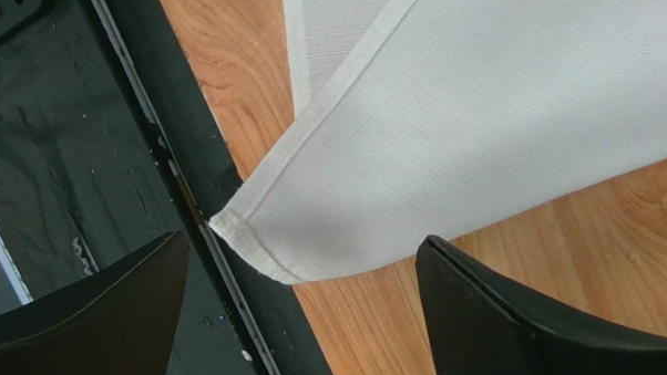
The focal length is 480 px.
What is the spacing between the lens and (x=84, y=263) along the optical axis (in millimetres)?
257

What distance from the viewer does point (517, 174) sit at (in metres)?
0.202

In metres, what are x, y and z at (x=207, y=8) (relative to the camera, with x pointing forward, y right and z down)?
(0.218, -0.059, -0.083)

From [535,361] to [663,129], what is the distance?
0.154m

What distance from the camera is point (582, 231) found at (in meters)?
0.204

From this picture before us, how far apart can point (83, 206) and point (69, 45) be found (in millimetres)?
85

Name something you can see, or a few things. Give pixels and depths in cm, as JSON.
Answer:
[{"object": "black rail", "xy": [90, 181], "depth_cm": 24.8}]

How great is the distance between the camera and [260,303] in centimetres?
25.0

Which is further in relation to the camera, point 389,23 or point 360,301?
point 360,301

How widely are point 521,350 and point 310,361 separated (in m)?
0.189

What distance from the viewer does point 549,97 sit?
0.195 metres

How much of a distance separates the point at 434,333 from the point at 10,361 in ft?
0.334

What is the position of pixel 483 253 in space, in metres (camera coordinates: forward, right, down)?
(0.216, 0.066, 0.029)

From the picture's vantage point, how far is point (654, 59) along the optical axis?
185 millimetres

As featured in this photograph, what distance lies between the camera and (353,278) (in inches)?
9.09

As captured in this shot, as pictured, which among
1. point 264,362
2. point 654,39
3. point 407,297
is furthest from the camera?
point 264,362

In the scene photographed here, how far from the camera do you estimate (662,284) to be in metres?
0.202

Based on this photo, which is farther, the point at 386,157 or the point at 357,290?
the point at 357,290
